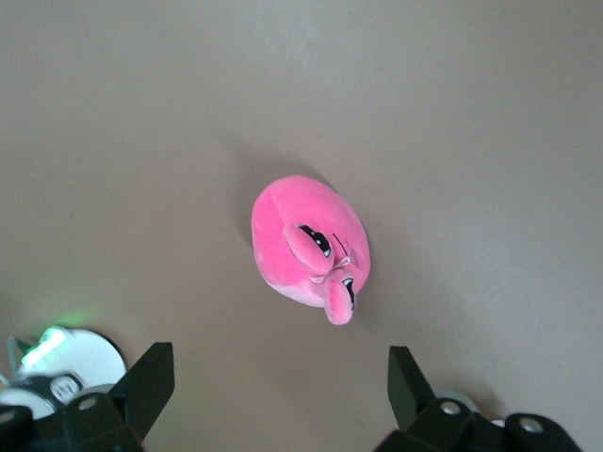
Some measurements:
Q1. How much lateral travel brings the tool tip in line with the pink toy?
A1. Right: 1.7 cm

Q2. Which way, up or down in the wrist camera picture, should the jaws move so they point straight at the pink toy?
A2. Up

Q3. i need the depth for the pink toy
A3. Approximately 37.4 cm

